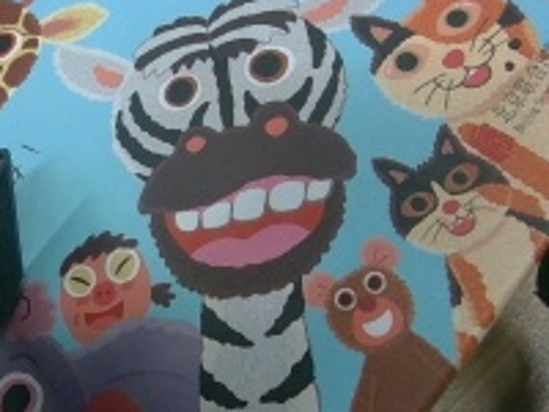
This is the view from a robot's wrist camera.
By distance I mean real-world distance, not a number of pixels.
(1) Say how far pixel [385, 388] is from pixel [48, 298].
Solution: approx. 5.5 cm
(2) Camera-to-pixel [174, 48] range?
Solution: approx. 10.9 cm
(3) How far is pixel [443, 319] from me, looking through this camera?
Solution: approx. 8.5 cm
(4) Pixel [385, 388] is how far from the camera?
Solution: approx. 8.4 cm
